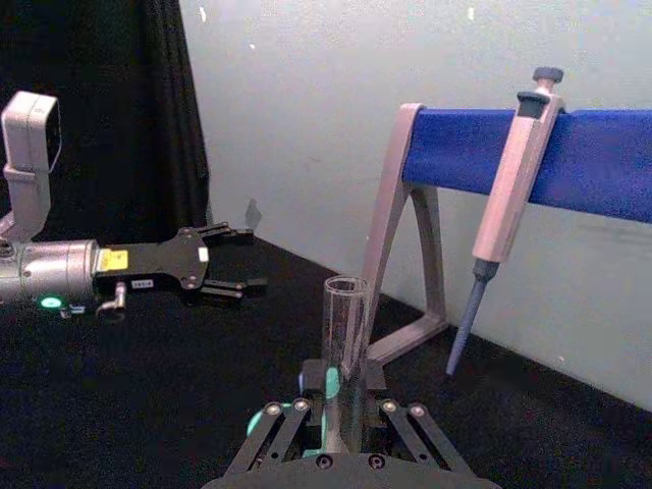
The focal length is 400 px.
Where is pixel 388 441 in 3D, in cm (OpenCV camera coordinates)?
(2.2, 6.6, 13.3)

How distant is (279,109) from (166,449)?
0.562 metres

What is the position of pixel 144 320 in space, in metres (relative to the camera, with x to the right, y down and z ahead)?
(-0.239, 0.101, 0.531)

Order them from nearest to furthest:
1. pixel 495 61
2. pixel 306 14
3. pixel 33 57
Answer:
pixel 495 61, pixel 306 14, pixel 33 57

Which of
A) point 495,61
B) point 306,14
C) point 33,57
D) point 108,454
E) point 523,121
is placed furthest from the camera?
point 33,57

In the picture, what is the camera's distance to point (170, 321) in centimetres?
52.8

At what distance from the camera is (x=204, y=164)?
0.967 m

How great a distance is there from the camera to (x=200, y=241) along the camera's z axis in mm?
401

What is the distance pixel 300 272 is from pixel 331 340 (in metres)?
0.545

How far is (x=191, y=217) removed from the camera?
39.03 inches

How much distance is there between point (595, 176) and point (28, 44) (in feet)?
3.099

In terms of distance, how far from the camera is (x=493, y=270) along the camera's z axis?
0.293 metres

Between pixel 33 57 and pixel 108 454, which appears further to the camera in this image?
pixel 33 57

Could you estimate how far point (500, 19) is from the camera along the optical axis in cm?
39.7

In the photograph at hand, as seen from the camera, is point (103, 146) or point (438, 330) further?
point (103, 146)

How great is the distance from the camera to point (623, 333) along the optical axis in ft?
1.234

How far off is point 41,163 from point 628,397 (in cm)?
54.1

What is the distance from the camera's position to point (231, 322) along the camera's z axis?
1.729ft

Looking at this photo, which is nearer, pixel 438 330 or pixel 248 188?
pixel 438 330

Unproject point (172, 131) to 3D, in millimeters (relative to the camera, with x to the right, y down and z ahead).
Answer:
(-348, -260, 921)

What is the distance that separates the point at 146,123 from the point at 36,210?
0.701 metres

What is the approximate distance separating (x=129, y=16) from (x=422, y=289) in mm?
836

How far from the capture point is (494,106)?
0.423 meters
